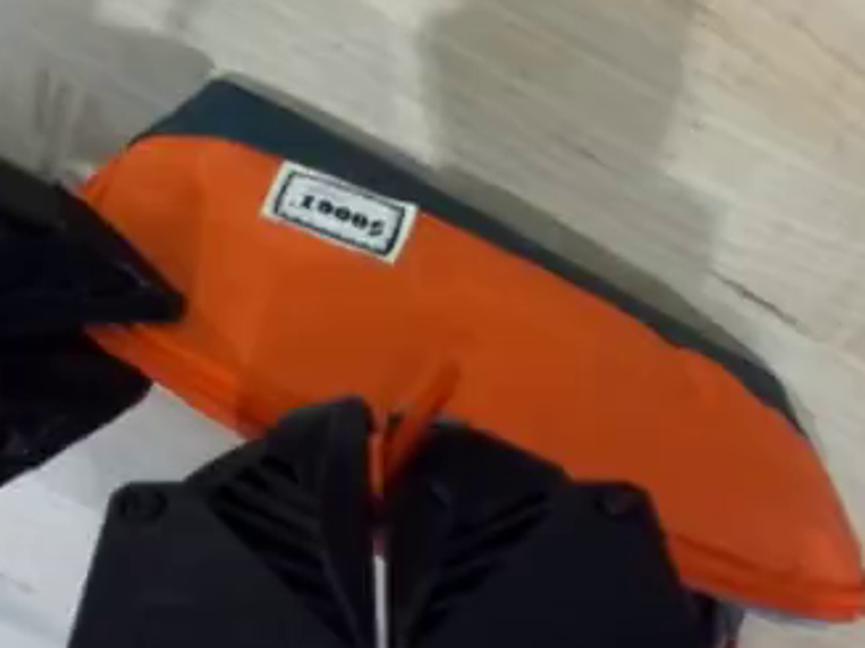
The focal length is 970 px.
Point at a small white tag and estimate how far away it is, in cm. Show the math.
Location: (324, 204)
Opposite edges: (272, 188), (409, 236)
Size in the image = √((409 - 272)² + (236 - 188)²) = 145 px
Physical size ≈ 3.7 cm
Depth = focal length × physical size / size in the image = 970 × 3.7 / 145 = 24.8 cm
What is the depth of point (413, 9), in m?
0.272
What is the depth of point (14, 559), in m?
0.361
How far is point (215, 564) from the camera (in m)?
0.154
